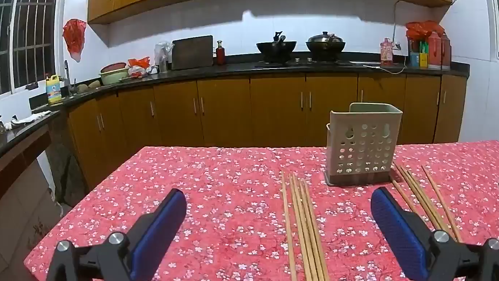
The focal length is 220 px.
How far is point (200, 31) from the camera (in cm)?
186.7
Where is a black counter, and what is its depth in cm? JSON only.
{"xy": [280, 66], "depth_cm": 150.7}
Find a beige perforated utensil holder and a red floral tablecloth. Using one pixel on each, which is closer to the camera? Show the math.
Beige perforated utensil holder: pixel (361, 146), depth ≈ 37.2 cm
Red floral tablecloth: pixel (226, 219), depth ≈ 31.8 cm
Depths: 31.8 < 37.2
Answer: red floral tablecloth
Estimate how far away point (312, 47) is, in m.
1.661
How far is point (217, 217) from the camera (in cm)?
32.2
